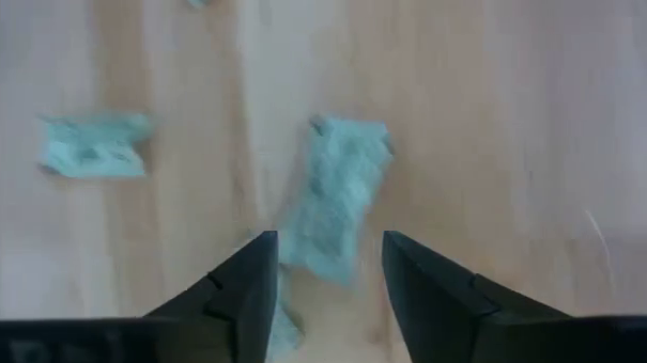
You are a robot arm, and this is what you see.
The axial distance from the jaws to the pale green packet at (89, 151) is 55 millimetres.
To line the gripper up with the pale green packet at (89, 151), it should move 107 millimetres to the left and 18 millimetres up.
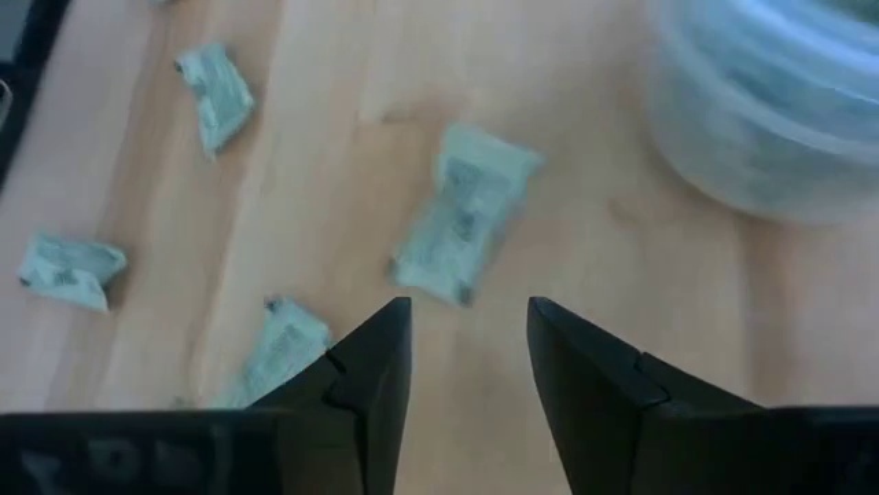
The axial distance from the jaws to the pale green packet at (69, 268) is 74 millimetres.
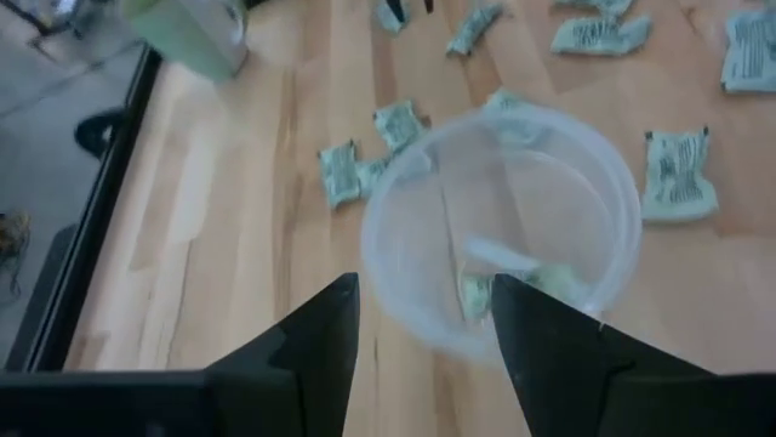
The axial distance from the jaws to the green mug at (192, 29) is 328 millimetres.
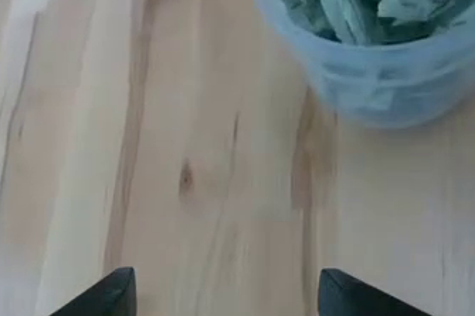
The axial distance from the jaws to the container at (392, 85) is 82 millimetres.
